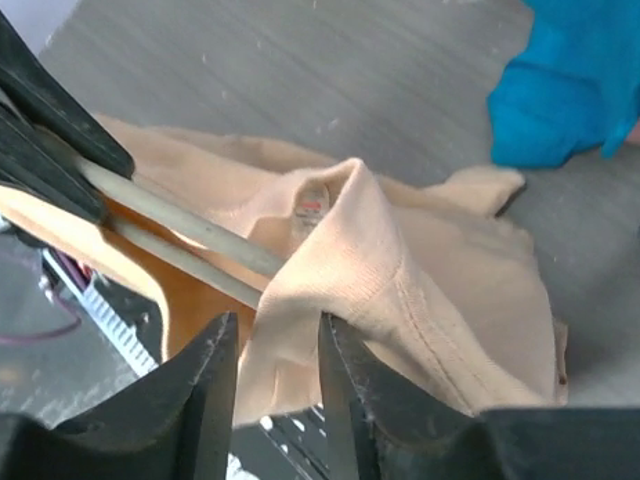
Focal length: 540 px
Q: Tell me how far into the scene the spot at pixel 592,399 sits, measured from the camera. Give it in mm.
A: 446
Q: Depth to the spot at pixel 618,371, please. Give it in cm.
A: 44.4
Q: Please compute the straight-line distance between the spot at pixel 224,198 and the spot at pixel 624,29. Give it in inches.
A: 7.1
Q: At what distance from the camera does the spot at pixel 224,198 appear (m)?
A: 0.227
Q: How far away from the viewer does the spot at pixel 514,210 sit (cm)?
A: 48.9
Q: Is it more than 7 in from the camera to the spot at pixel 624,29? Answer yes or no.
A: Yes.
